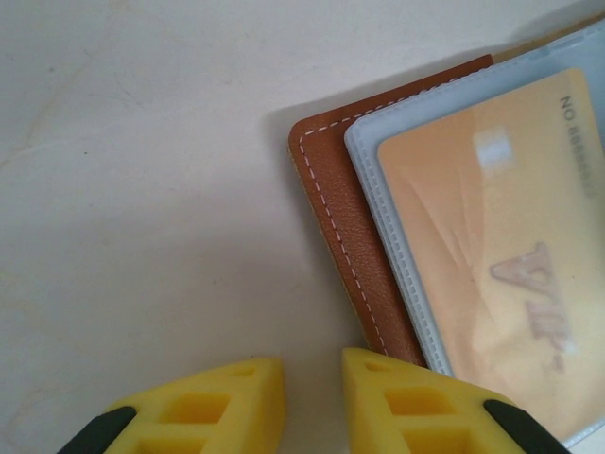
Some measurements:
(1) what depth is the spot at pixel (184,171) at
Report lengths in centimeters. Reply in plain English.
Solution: Relative to the camera, the spot at pixel (184,171) sits at a depth of 8.1 centimetres.
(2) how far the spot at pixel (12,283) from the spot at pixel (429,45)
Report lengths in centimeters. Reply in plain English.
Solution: The distance from the spot at pixel (12,283) to the spot at pixel (429,45) is 10.6 centimetres.
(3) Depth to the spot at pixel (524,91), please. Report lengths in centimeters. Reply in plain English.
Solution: The photo places the spot at pixel (524,91) at a depth of 8.2 centimetres.
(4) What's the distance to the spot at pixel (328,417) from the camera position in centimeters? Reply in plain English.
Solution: The spot at pixel (328,417) lies at roughly 8.9 centimetres from the camera.
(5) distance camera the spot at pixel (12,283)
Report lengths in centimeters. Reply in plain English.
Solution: The spot at pixel (12,283) appears at a camera distance of 7.7 centimetres.
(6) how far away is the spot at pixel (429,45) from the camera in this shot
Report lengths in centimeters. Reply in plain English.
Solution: The spot at pixel (429,45) sits 8.7 centimetres from the camera.
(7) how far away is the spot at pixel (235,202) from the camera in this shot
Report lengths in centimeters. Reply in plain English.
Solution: The spot at pixel (235,202) has a depth from the camera of 8.3 centimetres.
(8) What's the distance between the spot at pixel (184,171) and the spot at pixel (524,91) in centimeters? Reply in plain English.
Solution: The distance of the spot at pixel (184,171) from the spot at pixel (524,91) is about 7.7 centimetres.
